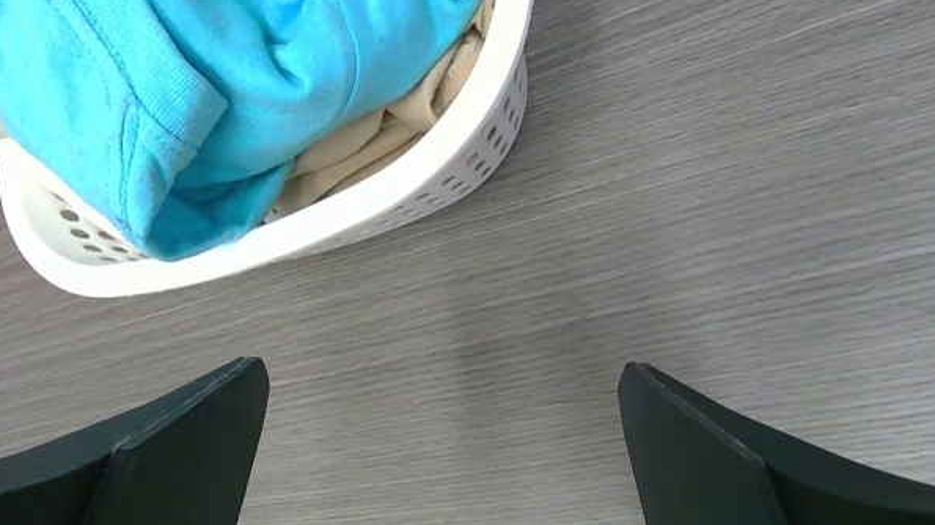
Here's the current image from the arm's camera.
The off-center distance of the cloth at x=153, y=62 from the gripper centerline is 7.2 cm left.
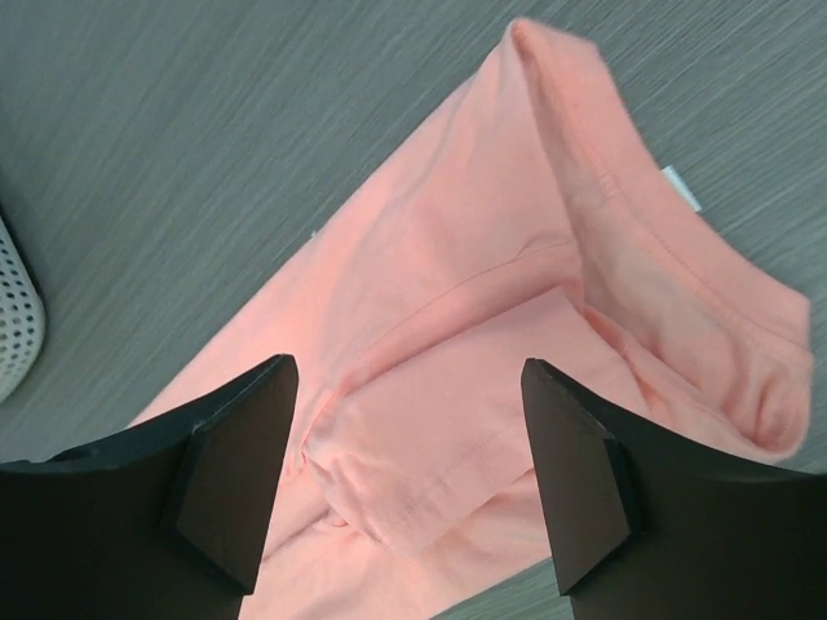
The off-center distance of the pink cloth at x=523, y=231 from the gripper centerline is 5.8 cm right.
